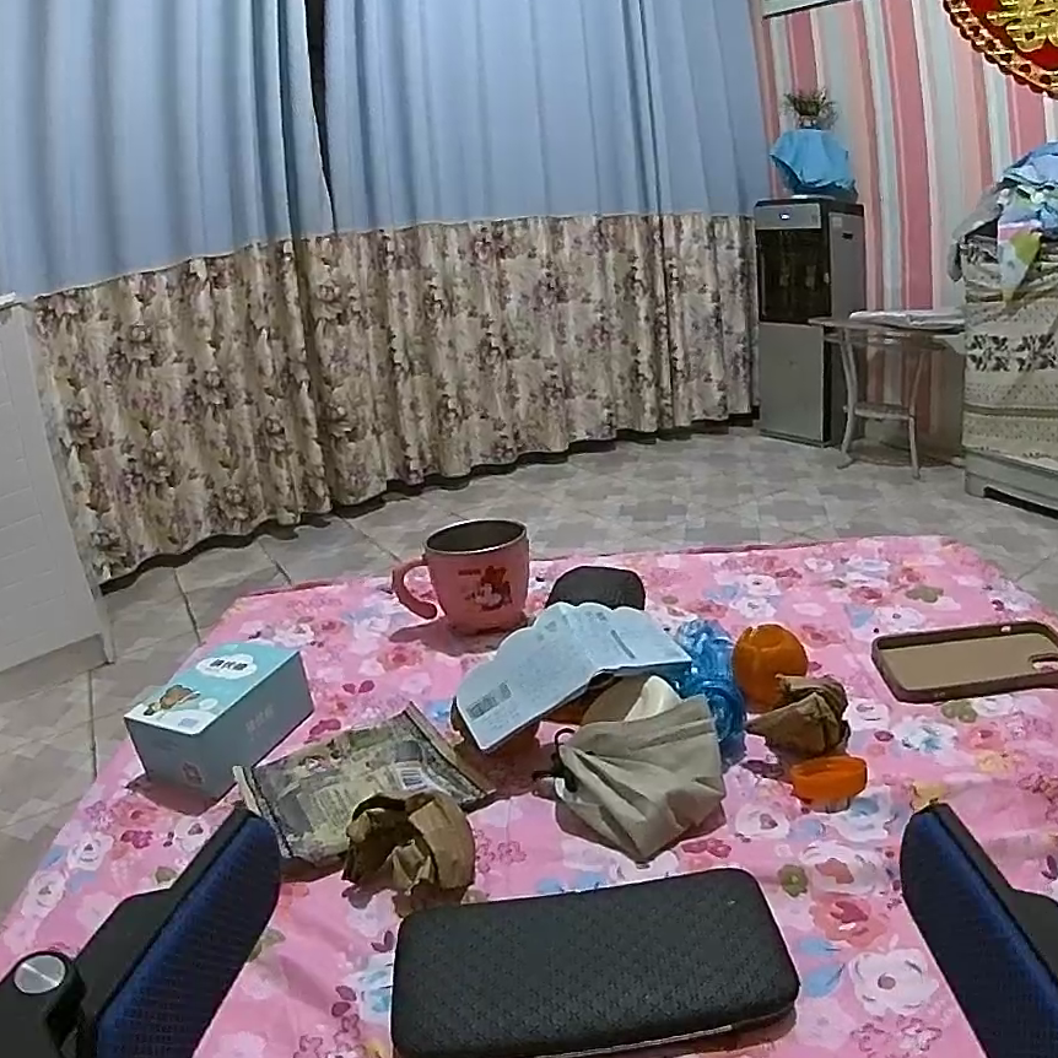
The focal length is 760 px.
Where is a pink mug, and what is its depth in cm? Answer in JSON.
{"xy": [478, 576], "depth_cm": 54.5}
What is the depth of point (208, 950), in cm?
8.4
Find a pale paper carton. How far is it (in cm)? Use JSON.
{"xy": [573, 671], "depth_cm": 40.2}
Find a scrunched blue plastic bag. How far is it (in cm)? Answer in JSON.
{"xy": [708, 671], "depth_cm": 44.0}
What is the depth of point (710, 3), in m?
2.524
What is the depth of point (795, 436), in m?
3.055
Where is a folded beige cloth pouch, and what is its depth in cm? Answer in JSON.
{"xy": [647, 776], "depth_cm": 35.9}
